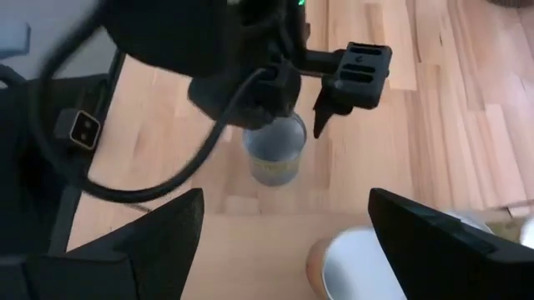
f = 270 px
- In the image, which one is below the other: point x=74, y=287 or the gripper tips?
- point x=74, y=287
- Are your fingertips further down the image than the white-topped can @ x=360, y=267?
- no
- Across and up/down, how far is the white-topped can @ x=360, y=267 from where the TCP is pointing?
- right by 6.1 cm / down by 9.7 cm
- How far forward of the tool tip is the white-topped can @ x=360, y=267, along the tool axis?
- about 6.4 cm
